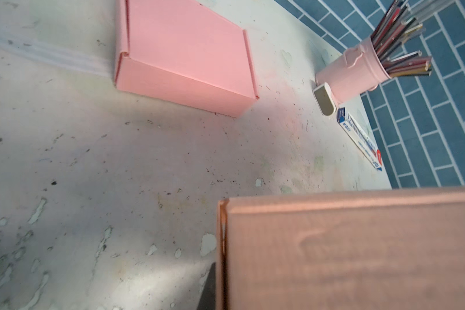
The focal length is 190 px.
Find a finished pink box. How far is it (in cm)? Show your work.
Position in the image: (183, 58)
Endpoints: (173, 101), (196, 1)
Span in pixels = sqrt((196 - 173)^2 + (101 - 1)^2) = 103 px
Actual span ≈ 11.1 cm
Distance from the camera = focal length * actual span / span in pixels = 190 * 11.1 / 103 = 20.5 cm
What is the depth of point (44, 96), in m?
0.152
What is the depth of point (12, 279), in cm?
11.7
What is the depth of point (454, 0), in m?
0.531
